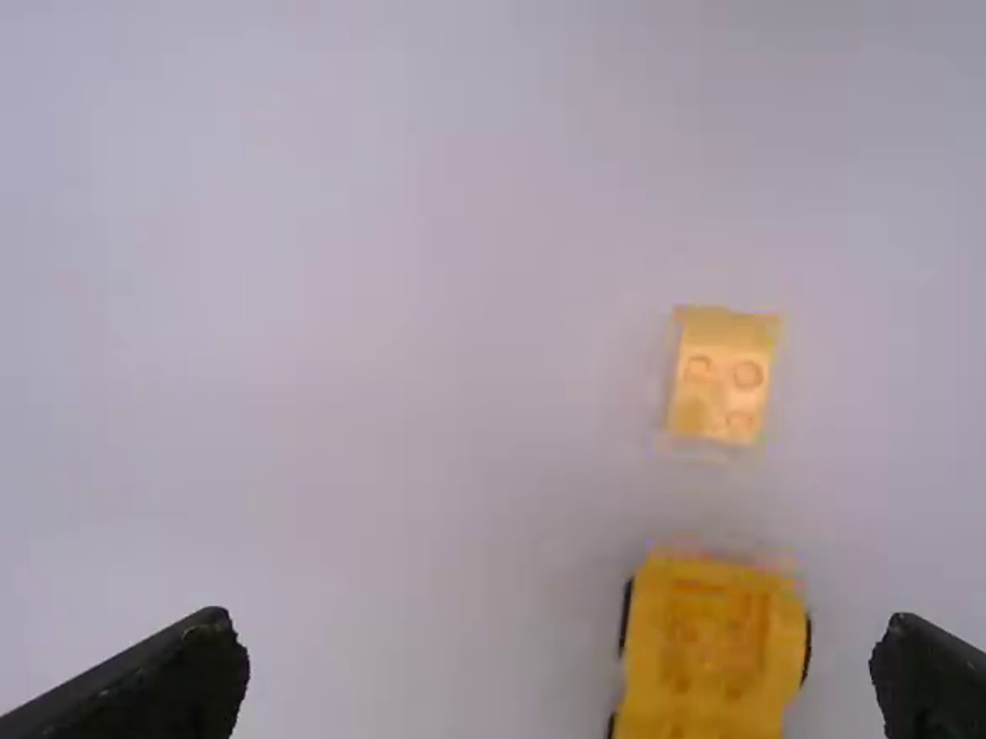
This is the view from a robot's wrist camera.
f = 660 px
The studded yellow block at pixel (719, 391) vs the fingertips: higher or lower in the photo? In the photo, the studded yellow block at pixel (719, 391) appears higher than the fingertips.
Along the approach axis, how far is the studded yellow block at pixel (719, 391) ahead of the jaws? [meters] 0.128 metres more.
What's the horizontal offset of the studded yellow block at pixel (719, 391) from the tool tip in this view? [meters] 0.054 metres to the right to line up with the studded yellow block at pixel (719, 391).
